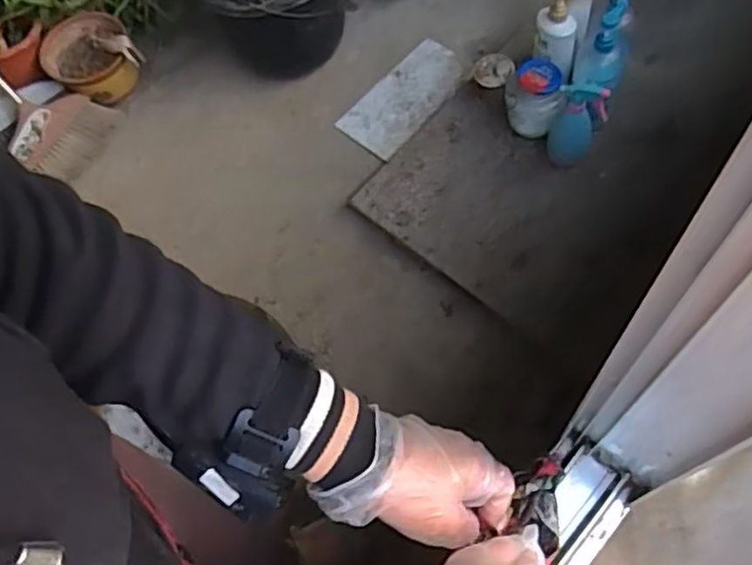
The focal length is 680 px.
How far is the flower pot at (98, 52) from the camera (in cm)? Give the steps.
Edge pixels: (43, 38), (138, 80)
True size ≈ 22.5 cm
Apparent size = √((138 - 43)² + (80 - 38)²) = 104 px
Distance = focal length · true size / apparent size = 680 · 22.5 / 104 = 147.1 cm
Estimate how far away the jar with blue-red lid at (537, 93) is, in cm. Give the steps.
Edge pixels: (533, 57), (533, 139)
True size ≈ 15.9 cm
Apparent size = 139 - 57 = 82 px
Distance = focal length · true size / apparent size = 680 · 15.9 / 82 = 131.9 cm
